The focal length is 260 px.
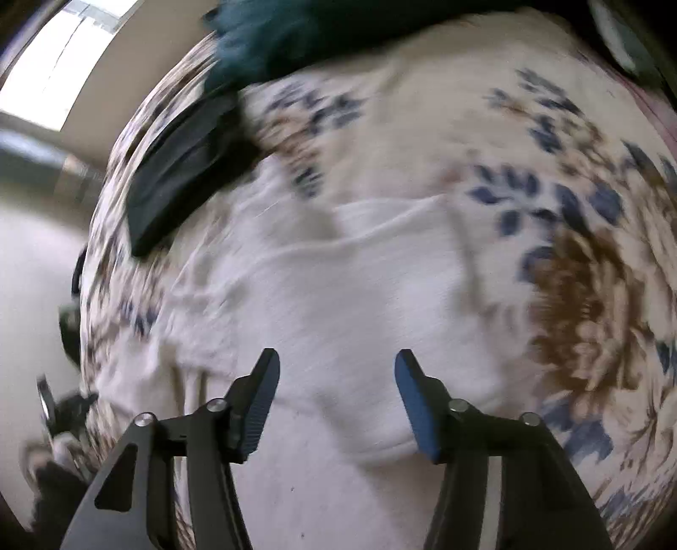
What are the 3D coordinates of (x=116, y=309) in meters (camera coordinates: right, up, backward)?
(-0.529, -0.045, -0.456)

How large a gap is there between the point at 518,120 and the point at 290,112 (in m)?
0.299

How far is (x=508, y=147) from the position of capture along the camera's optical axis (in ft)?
0.629

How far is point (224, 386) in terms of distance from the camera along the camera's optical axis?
10.65 inches

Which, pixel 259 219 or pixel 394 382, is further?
pixel 259 219

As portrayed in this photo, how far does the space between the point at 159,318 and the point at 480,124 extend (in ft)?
1.731

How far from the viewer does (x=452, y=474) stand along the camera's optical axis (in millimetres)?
49

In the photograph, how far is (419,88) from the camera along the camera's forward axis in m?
0.235

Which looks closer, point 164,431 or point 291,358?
point 164,431

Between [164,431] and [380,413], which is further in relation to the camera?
[380,413]

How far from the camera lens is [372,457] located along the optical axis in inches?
7.76

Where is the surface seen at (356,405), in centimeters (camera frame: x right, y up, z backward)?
(1.7, -9.9, -21.0)

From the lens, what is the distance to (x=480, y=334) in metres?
0.176

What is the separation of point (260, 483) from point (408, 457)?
0.182m

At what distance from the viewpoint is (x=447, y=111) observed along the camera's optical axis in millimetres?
221

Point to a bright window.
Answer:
(71, 50)

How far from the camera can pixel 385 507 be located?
0.181 m

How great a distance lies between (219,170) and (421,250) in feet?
0.968
